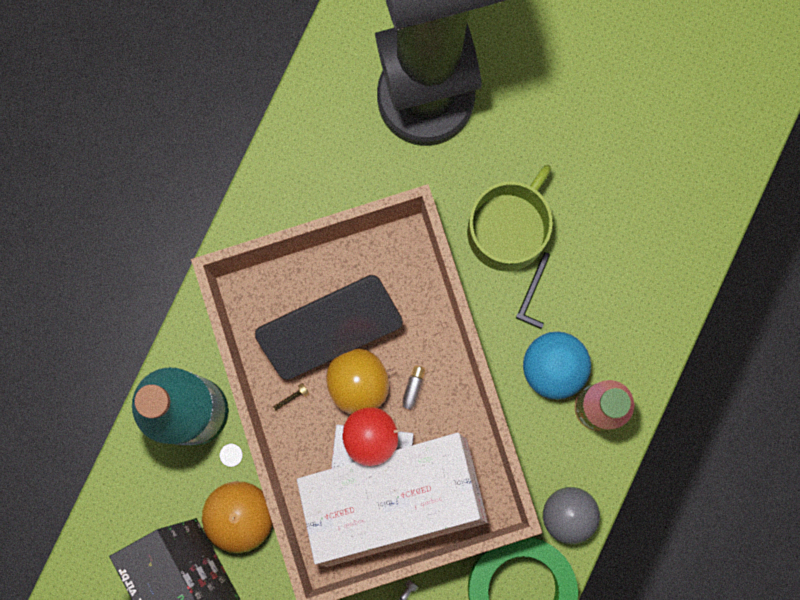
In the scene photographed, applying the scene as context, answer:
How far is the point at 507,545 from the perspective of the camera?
1691 millimetres

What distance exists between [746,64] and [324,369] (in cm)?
58.9

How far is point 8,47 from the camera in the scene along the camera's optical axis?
98.00 inches

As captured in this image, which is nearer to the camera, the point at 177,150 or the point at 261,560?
the point at 261,560

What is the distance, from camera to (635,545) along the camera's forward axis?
7.901ft

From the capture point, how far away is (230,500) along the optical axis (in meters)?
1.677

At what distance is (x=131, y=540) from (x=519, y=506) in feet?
1.406

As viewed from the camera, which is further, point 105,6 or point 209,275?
point 105,6

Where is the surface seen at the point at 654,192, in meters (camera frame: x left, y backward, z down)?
(-0.286, -1.777, -0.121)

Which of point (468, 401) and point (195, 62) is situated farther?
point (195, 62)

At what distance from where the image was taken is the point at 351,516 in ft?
5.444

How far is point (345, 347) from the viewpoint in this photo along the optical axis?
1703mm

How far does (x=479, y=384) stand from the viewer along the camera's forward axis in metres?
1.709

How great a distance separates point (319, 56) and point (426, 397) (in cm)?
40.5

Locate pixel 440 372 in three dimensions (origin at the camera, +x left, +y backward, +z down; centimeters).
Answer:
(-4.5, -175.4, 8.0)

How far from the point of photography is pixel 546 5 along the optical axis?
179.9 centimetres

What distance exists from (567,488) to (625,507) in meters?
0.737
